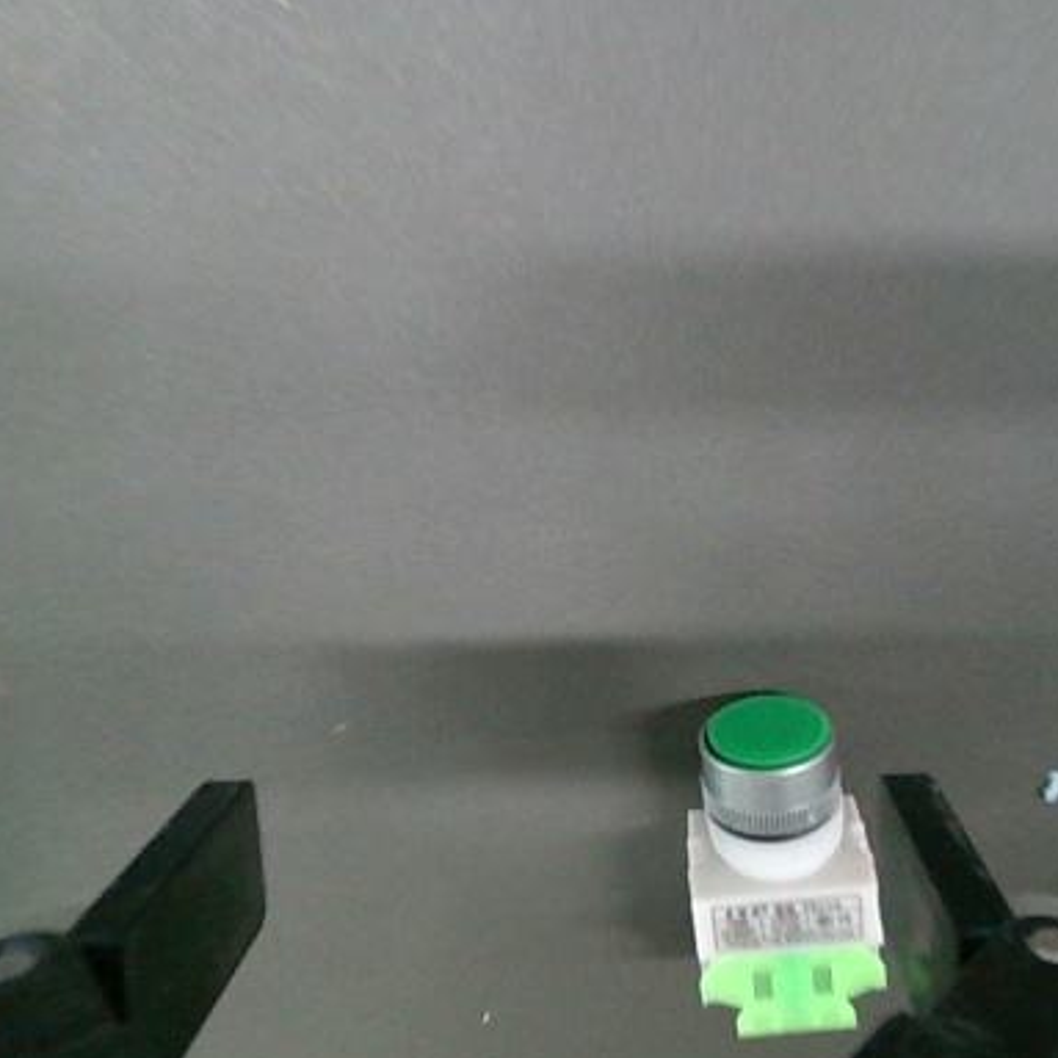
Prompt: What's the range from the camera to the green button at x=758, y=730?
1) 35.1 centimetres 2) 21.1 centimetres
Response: 2) 21.1 centimetres

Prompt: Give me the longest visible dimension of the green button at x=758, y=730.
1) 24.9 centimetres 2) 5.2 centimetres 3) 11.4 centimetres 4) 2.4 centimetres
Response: 4) 2.4 centimetres

